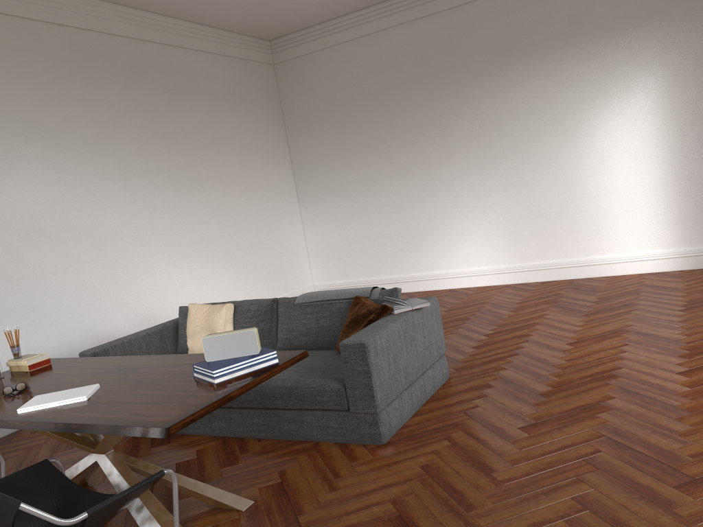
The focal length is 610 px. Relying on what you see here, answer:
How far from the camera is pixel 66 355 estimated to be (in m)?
5.79

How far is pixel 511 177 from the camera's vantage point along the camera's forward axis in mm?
7873

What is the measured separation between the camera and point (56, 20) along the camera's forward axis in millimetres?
5984

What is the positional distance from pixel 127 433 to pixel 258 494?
1.12 m

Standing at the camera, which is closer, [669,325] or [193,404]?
[193,404]

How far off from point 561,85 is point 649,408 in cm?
500

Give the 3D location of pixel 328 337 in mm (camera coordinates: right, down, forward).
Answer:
(-177, 466, 4685)

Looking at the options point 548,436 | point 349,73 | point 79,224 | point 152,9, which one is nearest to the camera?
point 548,436

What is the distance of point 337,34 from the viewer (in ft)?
28.1

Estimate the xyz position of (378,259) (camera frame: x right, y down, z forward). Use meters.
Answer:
(0.40, -0.26, 9.01)

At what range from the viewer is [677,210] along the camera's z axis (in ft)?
23.2

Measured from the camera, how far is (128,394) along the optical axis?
9.51ft

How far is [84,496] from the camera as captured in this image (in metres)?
2.58

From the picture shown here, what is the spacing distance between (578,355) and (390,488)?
2269 millimetres

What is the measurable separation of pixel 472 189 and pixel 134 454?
5564mm

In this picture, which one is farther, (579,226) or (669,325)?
(579,226)

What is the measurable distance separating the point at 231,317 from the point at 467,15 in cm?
515

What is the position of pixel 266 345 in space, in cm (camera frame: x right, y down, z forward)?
(-70, 56, 500)

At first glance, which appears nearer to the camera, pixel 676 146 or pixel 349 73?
pixel 676 146

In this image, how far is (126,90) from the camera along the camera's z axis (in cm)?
670

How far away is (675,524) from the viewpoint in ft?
7.93

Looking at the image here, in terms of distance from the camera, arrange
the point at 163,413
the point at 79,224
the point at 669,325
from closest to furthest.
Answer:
the point at 163,413 < the point at 669,325 < the point at 79,224

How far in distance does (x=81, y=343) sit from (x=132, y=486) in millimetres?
4114
